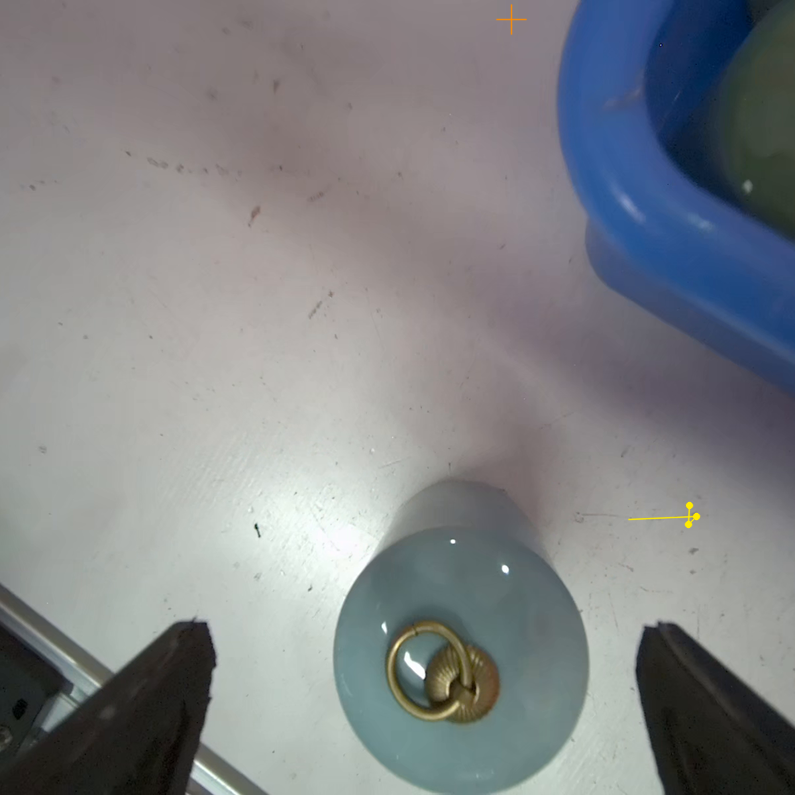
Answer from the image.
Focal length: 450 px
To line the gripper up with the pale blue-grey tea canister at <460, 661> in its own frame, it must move 1 inch down.
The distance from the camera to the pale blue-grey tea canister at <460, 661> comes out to 5 inches.
